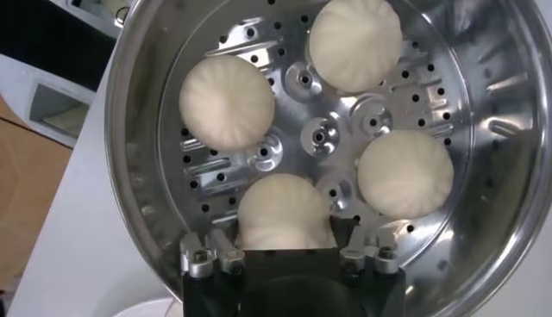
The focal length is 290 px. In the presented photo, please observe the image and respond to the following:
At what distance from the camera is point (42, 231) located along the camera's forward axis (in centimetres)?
39.3

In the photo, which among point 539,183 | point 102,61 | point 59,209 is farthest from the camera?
point 102,61

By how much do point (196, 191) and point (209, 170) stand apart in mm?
22

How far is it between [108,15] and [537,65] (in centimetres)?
112.7

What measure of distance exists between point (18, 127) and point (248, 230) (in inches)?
52.62

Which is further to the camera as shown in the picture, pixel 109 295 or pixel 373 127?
pixel 109 295

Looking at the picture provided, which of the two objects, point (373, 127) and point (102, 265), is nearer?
point (373, 127)

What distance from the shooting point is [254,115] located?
0.213 meters

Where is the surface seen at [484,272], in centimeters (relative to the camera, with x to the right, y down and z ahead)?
(14.4, 7.6, 19.6)

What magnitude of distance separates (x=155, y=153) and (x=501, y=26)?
274mm

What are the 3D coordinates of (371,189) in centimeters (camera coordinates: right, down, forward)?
(7.7, 2.1, 23.4)

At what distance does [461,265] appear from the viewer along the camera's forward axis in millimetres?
211

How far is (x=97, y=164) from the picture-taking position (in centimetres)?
39.3

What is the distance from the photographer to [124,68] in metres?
0.178

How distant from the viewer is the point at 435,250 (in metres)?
0.238

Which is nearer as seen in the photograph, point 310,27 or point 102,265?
point 310,27

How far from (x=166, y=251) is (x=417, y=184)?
19.6cm

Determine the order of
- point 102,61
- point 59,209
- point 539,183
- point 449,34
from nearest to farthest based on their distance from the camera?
1. point 539,183
2. point 449,34
3. point 59,209
4. point 102,61

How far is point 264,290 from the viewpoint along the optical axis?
12.8cm

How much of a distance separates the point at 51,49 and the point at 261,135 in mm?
765

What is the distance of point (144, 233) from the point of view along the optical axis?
0.583ft

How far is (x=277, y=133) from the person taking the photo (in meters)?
0.247

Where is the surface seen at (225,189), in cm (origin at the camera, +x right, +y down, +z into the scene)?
(-4.6, 2.3, 24.9)
